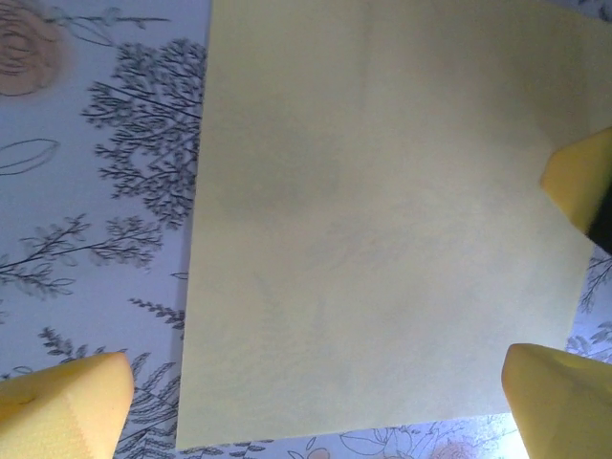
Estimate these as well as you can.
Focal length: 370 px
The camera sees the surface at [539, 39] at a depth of 15.6 cm.
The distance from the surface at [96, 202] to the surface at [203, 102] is 4.7 cm.
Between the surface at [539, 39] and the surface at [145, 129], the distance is 16.2 cm.
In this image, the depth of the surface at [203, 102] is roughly 12.3 cm.
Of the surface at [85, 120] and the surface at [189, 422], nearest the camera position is the surface at [85, 120].
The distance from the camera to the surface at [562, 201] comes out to 12.6 cm.
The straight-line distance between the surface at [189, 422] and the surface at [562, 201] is 15.9 cm.
